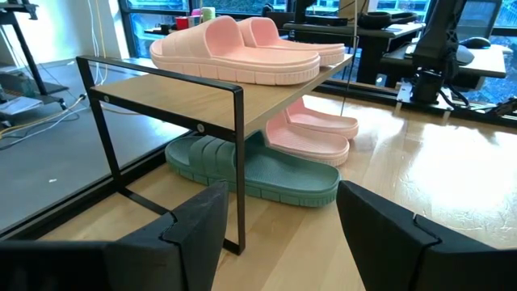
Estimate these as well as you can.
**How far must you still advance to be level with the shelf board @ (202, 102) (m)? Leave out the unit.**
0.145

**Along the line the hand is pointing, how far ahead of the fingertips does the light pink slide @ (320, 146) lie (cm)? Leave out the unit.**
29.5

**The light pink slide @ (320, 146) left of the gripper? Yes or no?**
no

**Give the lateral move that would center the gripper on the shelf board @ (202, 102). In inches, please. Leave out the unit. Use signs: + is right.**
-2.5

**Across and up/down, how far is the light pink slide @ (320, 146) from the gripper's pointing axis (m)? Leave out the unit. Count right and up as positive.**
0.083, -0.085

